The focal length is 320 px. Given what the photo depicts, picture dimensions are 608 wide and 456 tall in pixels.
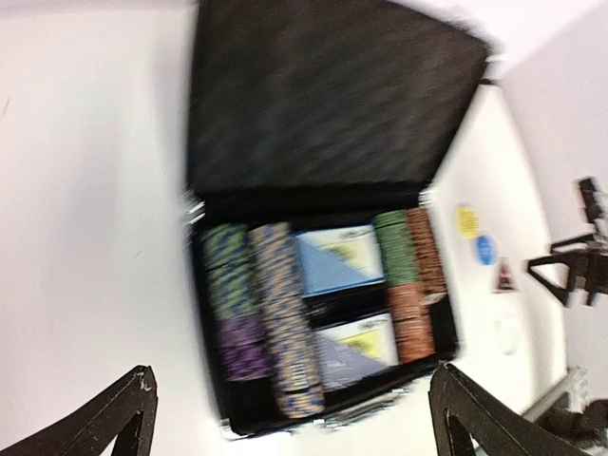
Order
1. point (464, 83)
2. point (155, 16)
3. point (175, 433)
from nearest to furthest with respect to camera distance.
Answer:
point (175, 433) < point (464, 83) < point (155, 16)

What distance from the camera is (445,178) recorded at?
47.1 centimetres

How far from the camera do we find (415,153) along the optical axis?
351 mm

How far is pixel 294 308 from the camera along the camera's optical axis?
28.1cm

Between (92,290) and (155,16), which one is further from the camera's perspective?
(155,16)

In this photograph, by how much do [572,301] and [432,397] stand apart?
316mm

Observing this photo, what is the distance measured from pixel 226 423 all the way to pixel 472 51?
1.386 feet

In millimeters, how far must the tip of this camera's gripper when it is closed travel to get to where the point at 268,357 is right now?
190

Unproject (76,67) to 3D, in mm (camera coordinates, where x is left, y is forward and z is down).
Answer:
(275, 312, -195)

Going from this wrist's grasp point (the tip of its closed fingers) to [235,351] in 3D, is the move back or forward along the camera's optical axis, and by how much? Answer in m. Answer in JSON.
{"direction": "forward", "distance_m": 0.162}

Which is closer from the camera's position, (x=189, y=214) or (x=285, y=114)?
(x=285, y=114)

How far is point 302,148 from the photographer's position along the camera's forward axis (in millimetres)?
295

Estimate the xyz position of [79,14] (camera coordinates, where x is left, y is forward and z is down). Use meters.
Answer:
(0.315, 0.332, -0.304)

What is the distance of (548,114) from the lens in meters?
0.568

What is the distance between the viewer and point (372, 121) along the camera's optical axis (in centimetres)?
29.8

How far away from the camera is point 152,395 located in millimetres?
90

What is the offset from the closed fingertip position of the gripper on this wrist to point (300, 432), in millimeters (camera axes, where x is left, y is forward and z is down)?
(-6, 197, 167)

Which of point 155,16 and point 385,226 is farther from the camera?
point 155,16

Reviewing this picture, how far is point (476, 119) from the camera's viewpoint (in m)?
0.568

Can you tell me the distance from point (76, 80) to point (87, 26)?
0.352 ft

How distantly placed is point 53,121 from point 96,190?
11.1 centimetres

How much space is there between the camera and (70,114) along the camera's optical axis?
0.297 m

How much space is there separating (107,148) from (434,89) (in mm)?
350

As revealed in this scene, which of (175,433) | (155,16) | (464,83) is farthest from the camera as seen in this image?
(155,16)

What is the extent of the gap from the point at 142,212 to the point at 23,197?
0.140 m

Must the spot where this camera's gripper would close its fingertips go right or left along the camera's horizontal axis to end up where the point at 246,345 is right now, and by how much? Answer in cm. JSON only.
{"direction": "left", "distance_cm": 4.0}

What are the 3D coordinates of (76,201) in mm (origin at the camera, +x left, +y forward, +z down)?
(222, 277, -21)
